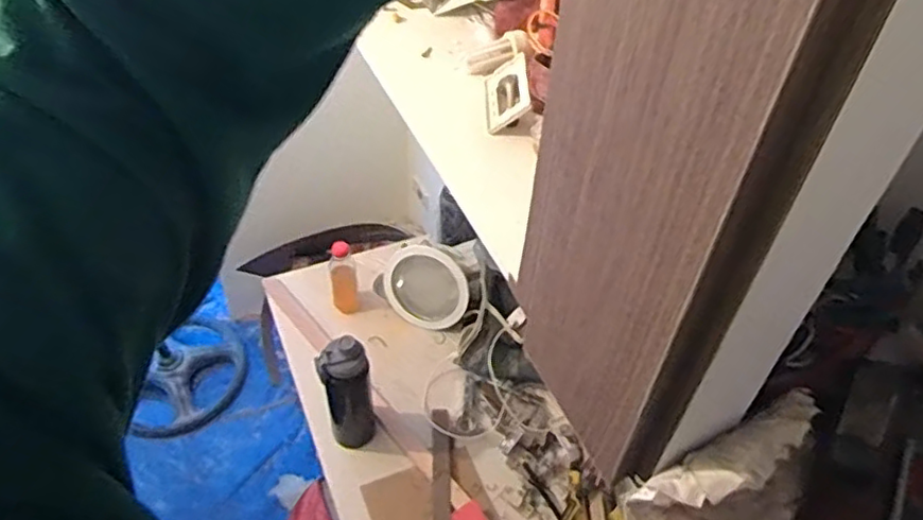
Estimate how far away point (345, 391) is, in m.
1.155
